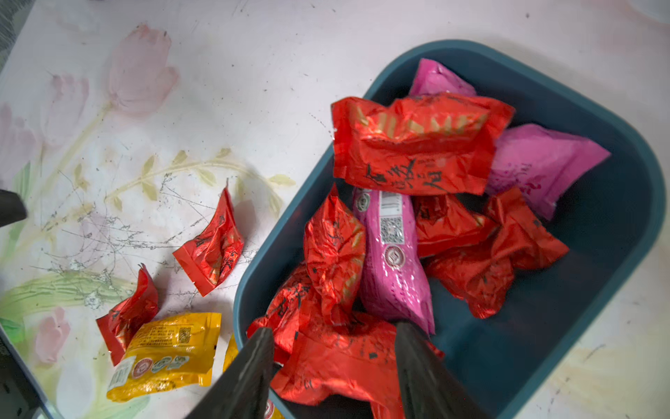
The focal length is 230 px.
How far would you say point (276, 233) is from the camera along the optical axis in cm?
15.9

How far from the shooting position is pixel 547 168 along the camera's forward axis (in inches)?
5.54

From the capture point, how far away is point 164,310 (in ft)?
0.834

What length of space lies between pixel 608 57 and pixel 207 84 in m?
0.365

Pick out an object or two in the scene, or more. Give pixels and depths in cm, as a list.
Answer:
- red tea bag (340, 363): 13.0 cm

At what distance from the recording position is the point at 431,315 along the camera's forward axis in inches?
6.30

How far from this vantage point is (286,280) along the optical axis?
0.608ft

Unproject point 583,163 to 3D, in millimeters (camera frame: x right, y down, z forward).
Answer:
(147, -23, 136)

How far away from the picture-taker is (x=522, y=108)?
0.148 metres

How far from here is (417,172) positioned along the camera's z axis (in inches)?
5.61

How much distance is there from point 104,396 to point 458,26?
512mm

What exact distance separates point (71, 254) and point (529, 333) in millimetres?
466

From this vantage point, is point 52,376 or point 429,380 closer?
point 429,380

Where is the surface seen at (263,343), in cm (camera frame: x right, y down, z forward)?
(-2.4, 4.5, 8.2)

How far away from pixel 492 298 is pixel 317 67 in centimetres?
23.8

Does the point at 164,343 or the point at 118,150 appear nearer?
the point at 164,343

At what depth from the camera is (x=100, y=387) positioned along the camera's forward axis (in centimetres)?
26.6

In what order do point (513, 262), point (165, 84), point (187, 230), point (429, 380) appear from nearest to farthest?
point (429, 380)
point (513, 262)
point (187, 230)
point (165, 84)
